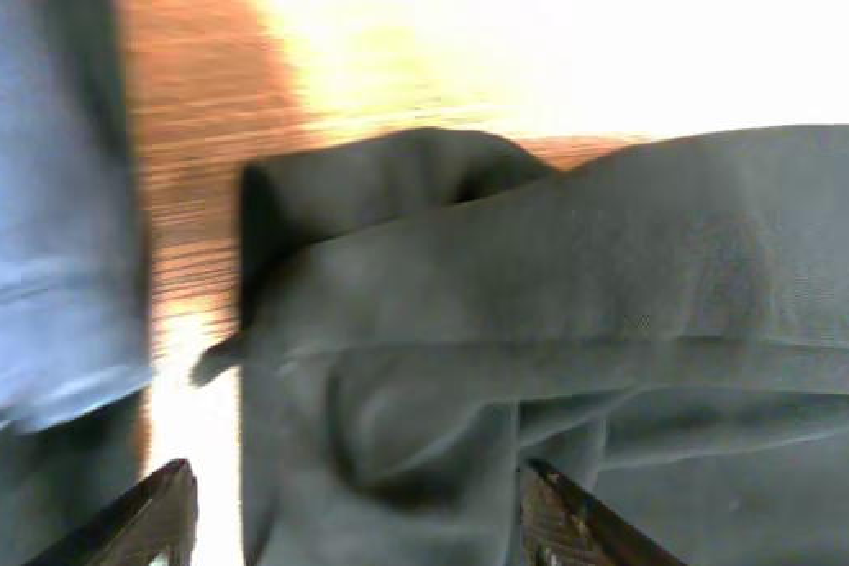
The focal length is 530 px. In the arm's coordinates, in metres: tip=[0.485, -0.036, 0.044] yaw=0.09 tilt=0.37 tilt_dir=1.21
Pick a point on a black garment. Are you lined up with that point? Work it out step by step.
Black garment: pixel (615, 320)
Spot straight below the gripper: (327, 393)
Gap right in the image ≈ 0.084 m
Gap up in the image ≈ 0.020 m
Image right, in the arm's axes = (cos(yaw), sin(yaw)) = (cos(0.09), sin(0.09)) = (0.996, 0.090)
Image up, in the arm's axes = (-sin(yaw), cos(yaw)) = (-0.090, 0.996)
Move = gap right × image right + gap up × image up = 0.084 × (0.996, 0.090) + 0.020 × (-0.090, 0.996) = (0.082, 0.027) m
New position = tip + move = (0.485, -0.036) + (0.082, 0.027) = (0.567, -0.009) m
Length of the move = √(0.082² + 0.027²) = 0.086 m
Lined up (within 0.02 m)? 0.086 ≥ 0.02, so no
